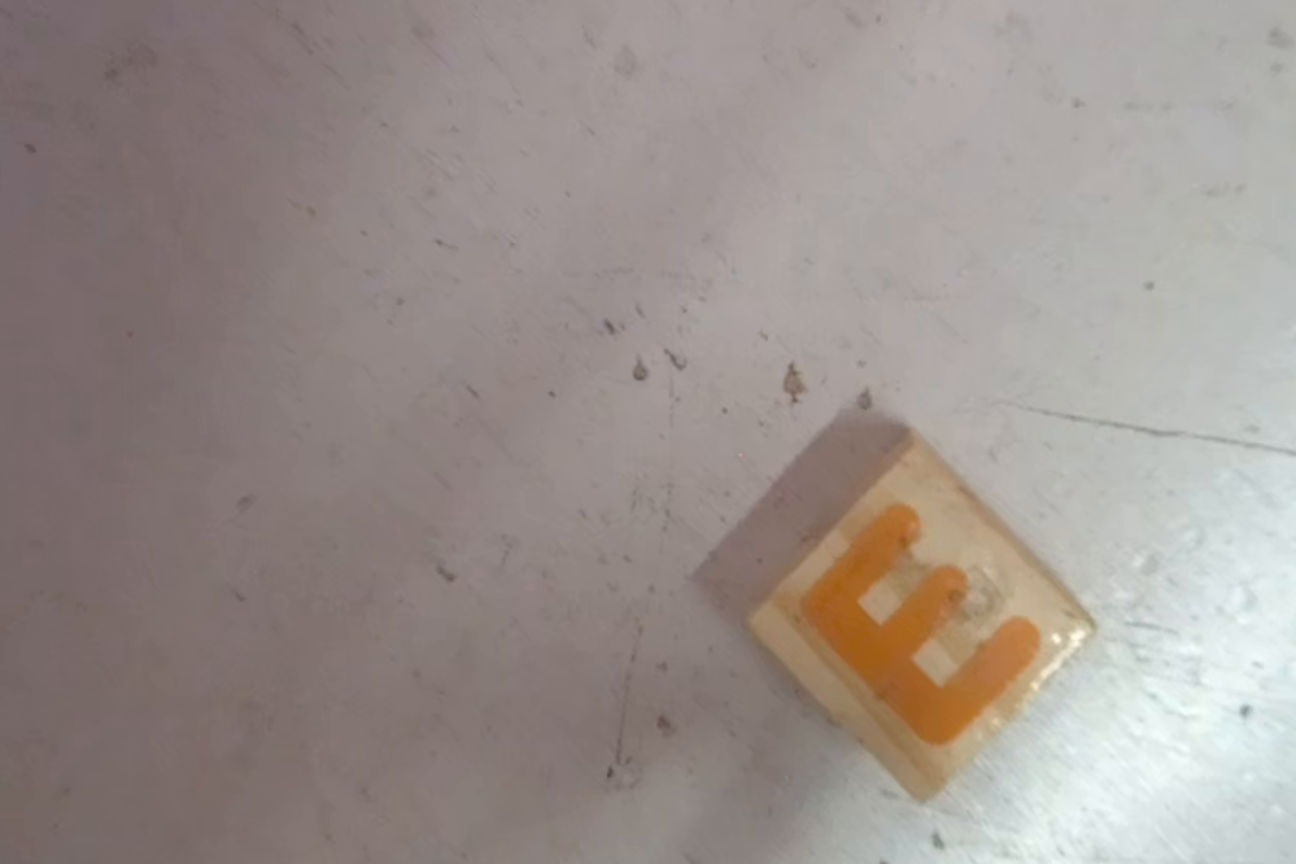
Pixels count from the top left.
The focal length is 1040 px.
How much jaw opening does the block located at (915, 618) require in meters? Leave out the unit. 0.029
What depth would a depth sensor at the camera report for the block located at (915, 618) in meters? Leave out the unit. 0.122
